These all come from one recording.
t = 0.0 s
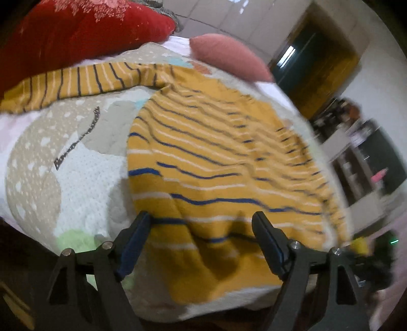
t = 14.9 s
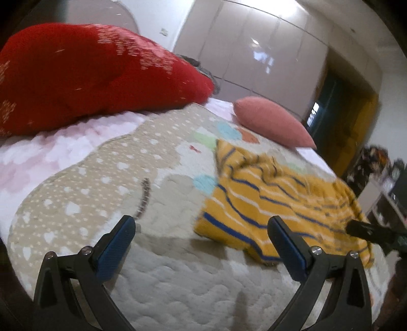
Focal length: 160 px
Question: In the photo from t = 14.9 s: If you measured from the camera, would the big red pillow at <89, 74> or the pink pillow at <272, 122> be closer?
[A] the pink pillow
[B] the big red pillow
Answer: [B] the big red pillow

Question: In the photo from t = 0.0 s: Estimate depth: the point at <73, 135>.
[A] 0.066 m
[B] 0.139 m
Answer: [B] 0.139 m

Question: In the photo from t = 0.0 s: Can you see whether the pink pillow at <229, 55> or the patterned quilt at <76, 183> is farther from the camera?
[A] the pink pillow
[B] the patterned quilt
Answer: [A] the pink pillow

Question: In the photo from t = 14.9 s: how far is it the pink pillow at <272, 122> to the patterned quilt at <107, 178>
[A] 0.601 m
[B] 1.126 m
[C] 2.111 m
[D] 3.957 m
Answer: [A] 0.601 m

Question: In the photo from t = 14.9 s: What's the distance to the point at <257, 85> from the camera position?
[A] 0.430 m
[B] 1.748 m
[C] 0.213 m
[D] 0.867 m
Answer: [B] 1.748 m

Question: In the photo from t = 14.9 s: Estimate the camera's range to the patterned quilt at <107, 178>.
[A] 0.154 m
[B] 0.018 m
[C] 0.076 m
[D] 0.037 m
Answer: [A] 0.154 m

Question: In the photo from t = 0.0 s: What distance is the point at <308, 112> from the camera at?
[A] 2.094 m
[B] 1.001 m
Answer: [A] 2.094 m

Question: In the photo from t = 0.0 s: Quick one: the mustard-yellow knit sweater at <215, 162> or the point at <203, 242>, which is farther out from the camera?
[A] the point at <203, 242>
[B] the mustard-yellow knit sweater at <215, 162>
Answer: [B] the mustard-yellow knit sweater at <215, 162>

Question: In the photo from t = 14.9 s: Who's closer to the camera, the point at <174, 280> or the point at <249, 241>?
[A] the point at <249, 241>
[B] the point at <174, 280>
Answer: [B] the point at <174, 280>

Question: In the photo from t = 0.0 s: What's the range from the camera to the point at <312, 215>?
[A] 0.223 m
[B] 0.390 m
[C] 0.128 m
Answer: [A] 0.223 m

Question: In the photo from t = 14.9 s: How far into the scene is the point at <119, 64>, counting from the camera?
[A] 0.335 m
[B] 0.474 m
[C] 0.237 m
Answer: [C] 0.237 m

